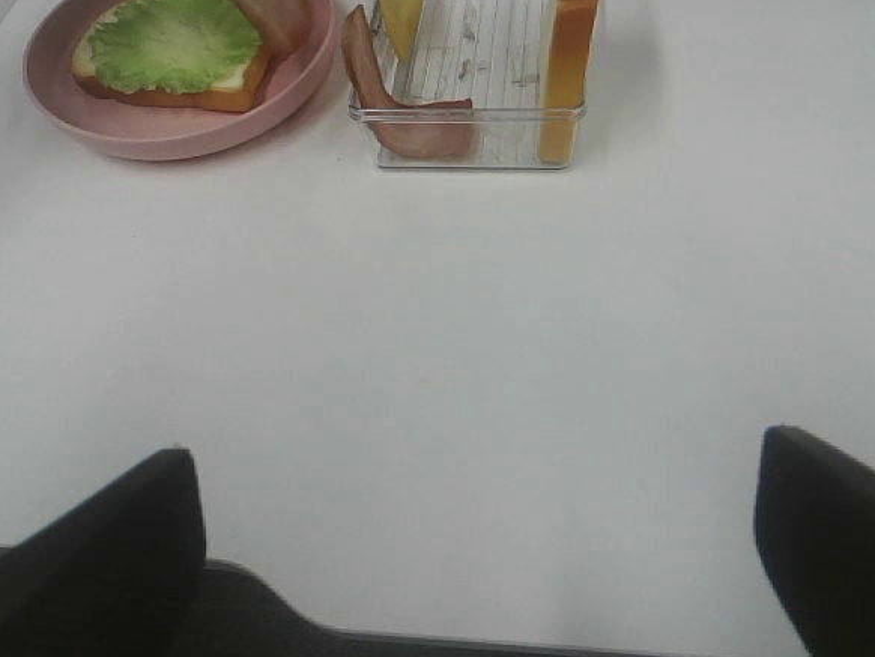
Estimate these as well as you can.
Q: Compute the lateral displacement of the bacon strip seen at (439, 140) from the center of the fingertips. Use cm. Return JSON. Positive means right.
A: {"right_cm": -0.9}
Q: What direction, left or right, puts the gripper in line with the plate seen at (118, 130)? Return JSON.
A: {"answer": "left"}
Q: If the end effector travels 80 cm straight along where it's pointed, does it stop short of the bacon strip seen at (439, 140)? Return JSON.
A: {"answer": false}
Q: Please estimate how far the plate lies ahead of the gripper tips along its pointing axis. Use cm. Return JSON.
A: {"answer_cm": 38.5}
